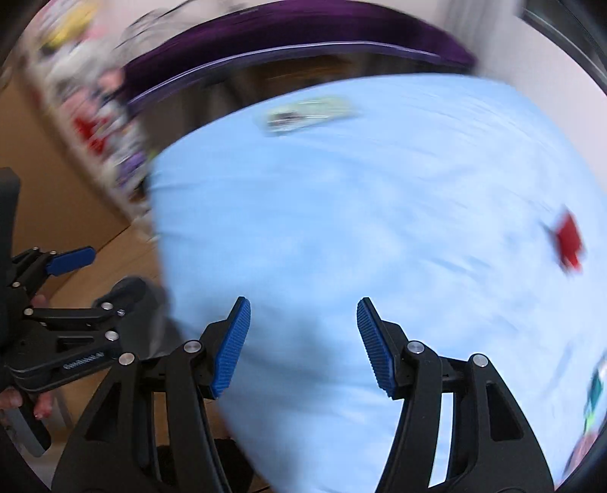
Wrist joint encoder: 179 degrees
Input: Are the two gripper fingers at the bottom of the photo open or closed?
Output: The two gripper fingers are open, with a gap between them.
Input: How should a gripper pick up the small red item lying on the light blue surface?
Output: Pinch it gently from above
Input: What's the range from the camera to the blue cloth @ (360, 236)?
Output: It's about 25.4 cm away.
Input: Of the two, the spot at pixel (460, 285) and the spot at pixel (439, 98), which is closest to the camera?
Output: The spot at pixel (460, 285), by the look of it.
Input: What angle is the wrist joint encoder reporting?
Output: 179 degrees
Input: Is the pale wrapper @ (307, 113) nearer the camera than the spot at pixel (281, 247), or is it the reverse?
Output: The spot at pixel (281, 247) is the nearer one.
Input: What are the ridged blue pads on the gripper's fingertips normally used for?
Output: Gripping objects without slipping
